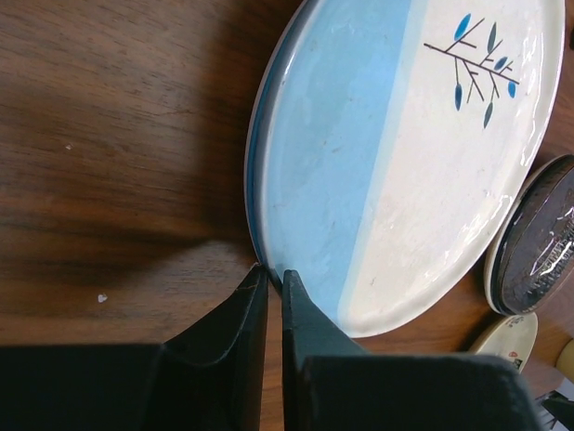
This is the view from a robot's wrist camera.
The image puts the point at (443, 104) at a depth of 195 mm.
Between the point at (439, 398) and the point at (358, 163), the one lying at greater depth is the point at (358, 163).
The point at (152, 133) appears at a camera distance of 135 mm.
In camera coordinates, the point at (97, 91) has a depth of 122 mm.
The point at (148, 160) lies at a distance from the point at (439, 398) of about 131 mm.
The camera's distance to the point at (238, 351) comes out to 72 mm.
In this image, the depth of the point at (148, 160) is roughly 138 mm.
